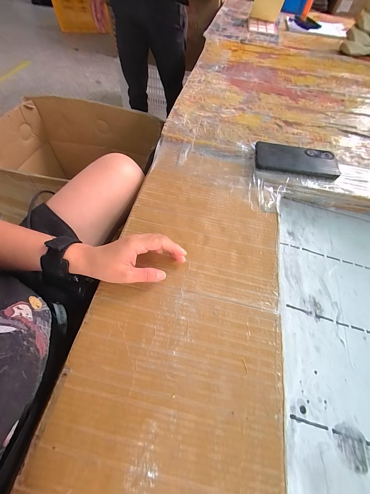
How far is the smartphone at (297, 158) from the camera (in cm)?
43.2
